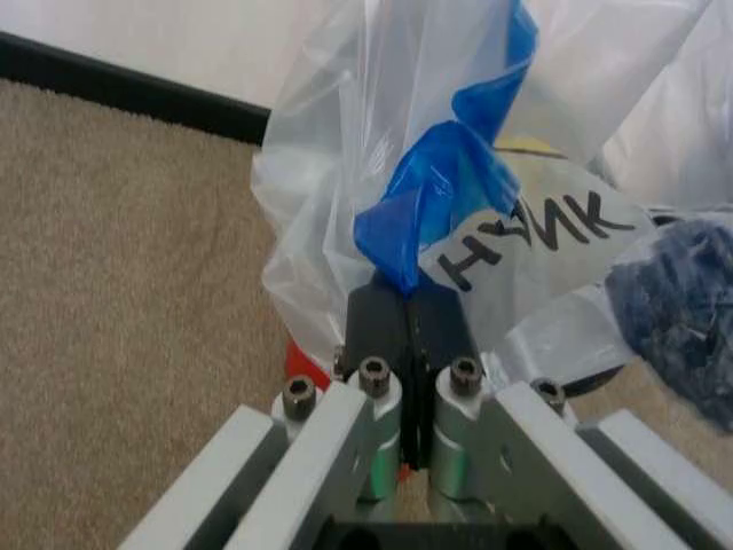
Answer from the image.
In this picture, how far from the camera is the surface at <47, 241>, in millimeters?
I'd estimate 404 millimeters.
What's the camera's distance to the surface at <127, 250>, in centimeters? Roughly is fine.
Estimated at 43 centimeters.
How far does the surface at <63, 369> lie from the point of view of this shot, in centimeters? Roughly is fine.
The depth is 36 centimeters.
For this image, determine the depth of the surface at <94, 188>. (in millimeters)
447 millimeters from the camera.
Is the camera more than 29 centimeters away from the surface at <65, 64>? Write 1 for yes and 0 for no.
1
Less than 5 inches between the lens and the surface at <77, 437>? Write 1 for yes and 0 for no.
0
